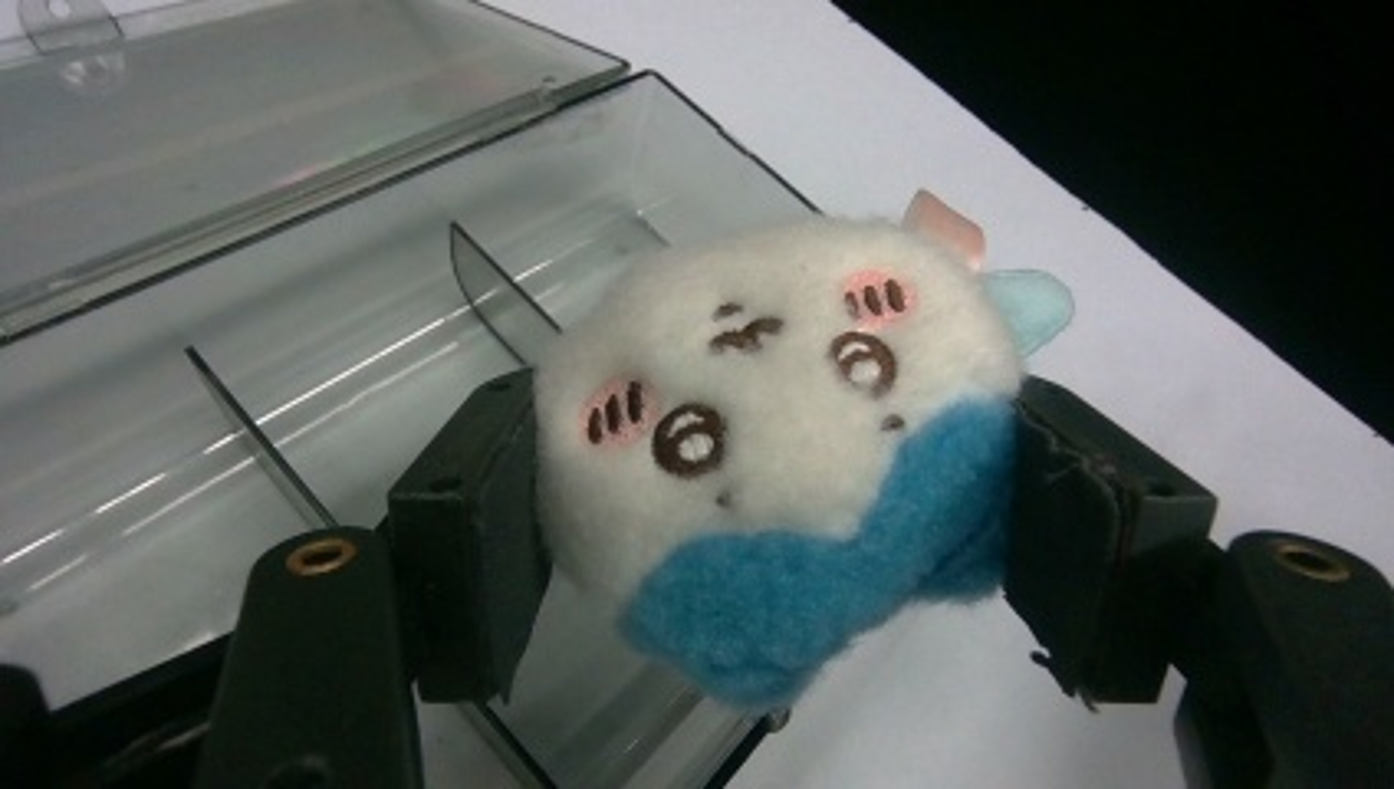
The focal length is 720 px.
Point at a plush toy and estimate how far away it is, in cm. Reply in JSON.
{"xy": [790, 468], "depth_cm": 6.6}
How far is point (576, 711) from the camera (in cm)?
14.1
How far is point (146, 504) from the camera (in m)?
0.139
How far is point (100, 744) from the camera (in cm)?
5.7
